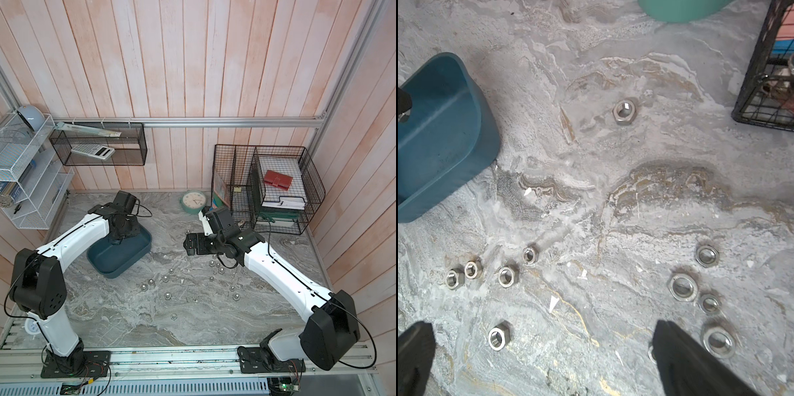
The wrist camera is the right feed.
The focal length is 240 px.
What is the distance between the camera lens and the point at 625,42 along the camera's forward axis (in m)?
0.318

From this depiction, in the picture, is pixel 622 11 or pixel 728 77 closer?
pixel 728 77

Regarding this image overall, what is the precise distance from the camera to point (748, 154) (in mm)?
273

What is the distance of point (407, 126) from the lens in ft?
1.161

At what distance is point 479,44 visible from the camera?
0.371m

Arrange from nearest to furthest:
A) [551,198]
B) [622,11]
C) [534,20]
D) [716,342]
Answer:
[716,342] < [551,198] < [622,11] < [534,20]

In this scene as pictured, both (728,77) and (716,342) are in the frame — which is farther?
(728,77)

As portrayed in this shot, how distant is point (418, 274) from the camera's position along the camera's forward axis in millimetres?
325

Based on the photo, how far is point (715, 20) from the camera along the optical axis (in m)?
0.300

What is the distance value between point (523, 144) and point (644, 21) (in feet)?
0.684

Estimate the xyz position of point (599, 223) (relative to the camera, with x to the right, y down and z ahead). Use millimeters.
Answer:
(0, 28, 288)

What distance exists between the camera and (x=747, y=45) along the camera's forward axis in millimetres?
290

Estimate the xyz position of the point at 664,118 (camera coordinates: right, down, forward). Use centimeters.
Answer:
(7.2, -8.4, 29.4)

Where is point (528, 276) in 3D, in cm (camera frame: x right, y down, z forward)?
(-8.7, 9.2, 29.4)

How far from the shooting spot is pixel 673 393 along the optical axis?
0.092 metres

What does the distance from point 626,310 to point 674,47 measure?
28.3 centimetres

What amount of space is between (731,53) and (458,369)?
1.575 ft

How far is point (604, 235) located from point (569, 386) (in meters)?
0.159

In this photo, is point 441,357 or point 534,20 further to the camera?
point 534,20

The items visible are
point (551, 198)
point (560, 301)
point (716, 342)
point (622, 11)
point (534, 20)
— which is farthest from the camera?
point (534, 20)

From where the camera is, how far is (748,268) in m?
0.257

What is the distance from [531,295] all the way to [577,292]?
0.060 metres

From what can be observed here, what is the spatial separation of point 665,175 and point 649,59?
0.445 ft
